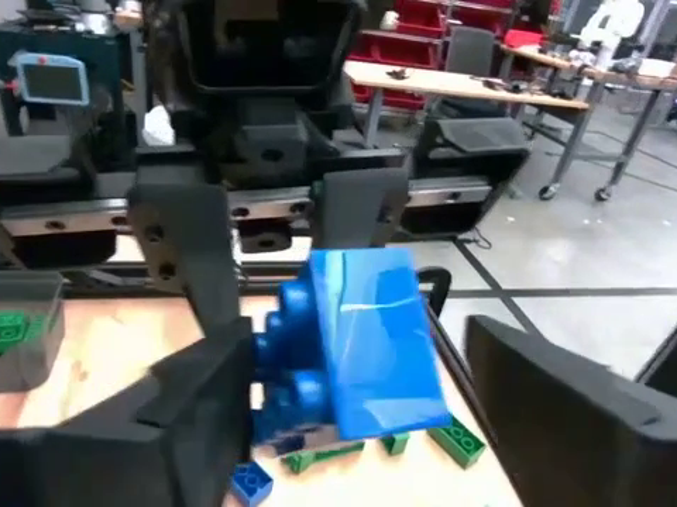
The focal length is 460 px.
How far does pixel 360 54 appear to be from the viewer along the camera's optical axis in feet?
14.064

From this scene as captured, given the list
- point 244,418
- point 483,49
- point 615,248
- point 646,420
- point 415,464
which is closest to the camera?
point 646,420

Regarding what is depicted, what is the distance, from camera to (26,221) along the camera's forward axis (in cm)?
13.2

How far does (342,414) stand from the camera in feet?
0.247

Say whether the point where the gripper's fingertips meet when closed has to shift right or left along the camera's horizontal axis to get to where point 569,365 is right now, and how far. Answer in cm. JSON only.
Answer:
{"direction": "right", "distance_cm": 3.5}

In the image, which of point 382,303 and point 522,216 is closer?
point 382,303

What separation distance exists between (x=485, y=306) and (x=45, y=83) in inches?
97.25

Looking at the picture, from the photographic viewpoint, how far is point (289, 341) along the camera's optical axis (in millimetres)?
94

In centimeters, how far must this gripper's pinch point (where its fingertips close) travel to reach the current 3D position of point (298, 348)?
2.2

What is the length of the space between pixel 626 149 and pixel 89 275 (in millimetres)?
4349

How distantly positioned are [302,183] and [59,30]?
264.3cm

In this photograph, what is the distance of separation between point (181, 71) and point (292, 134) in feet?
0.124

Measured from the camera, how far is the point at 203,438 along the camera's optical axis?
70mm

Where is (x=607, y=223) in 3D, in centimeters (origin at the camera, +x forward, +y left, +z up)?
(360.3, -206.7, 23.3)

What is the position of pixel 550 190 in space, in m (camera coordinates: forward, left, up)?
(3.852, -1.748, 0.518)

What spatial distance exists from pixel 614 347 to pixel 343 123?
2515 millimetres

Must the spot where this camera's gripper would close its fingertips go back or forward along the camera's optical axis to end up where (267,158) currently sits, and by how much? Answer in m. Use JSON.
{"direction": "forward", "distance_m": 0.041}

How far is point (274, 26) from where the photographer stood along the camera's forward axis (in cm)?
12.2

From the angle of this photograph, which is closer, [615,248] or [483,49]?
[615,248]

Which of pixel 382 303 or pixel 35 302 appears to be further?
pixel 35 302

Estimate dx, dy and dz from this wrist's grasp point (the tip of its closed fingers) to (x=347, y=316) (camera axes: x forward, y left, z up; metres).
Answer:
(-0.028, 0.005, 0.008)

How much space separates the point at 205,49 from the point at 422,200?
87 mm

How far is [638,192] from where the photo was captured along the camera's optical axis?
14.269 feet

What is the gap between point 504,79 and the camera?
13.400 feet

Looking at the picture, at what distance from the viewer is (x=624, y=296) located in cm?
268.9

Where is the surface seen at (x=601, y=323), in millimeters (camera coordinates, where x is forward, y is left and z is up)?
(2404, -1354, -361)

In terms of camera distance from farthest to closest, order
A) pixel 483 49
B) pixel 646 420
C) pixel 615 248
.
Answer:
pixel 483 49, pixel 615 248, pixel 646 420
